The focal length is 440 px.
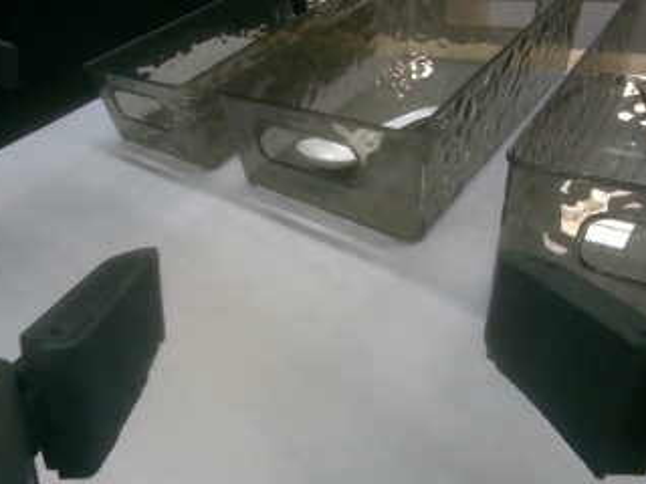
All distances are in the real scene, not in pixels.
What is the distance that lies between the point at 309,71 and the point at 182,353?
24.6cm

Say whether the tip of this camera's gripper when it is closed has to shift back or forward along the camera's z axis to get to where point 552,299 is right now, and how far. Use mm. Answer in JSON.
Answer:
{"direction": "back", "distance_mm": 34}

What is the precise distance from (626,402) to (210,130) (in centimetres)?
32.8

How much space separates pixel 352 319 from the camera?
233 millimetres

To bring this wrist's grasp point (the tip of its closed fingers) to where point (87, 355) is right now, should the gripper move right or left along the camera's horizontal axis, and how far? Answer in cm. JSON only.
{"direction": "left", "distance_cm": 3.2}

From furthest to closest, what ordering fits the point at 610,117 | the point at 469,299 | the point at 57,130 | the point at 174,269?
the point at 57,130
the point at 610,117
the point at 174,269
the point at 469,299

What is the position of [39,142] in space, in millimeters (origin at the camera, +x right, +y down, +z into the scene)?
(-314, -111, 458)

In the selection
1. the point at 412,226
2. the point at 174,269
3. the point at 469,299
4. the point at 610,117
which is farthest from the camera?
the point at 610,117

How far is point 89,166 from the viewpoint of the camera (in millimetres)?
400

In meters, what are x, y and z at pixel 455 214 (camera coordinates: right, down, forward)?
(0.082, -0.017, 0.282)

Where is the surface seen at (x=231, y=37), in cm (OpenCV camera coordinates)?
(-10.9, -24.3, 51.0)

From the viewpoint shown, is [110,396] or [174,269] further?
[174,269]

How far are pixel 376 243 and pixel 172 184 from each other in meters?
0.185

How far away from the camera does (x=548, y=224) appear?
0.194 m

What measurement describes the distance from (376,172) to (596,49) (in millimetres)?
146

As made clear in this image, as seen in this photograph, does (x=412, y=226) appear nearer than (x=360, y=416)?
No

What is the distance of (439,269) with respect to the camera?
0.825 feet

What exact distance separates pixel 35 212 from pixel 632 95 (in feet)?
1.589

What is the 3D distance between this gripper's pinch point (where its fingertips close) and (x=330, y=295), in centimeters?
13.7

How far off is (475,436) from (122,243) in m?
0.255

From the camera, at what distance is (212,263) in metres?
0.280

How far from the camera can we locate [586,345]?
72 millimetres

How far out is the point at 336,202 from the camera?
285 mm

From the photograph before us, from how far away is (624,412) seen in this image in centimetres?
6.7

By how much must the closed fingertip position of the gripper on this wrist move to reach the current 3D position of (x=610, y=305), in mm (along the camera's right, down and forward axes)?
(48, 4, -38)

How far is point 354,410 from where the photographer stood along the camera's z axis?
197mm

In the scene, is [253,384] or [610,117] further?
[610,117]
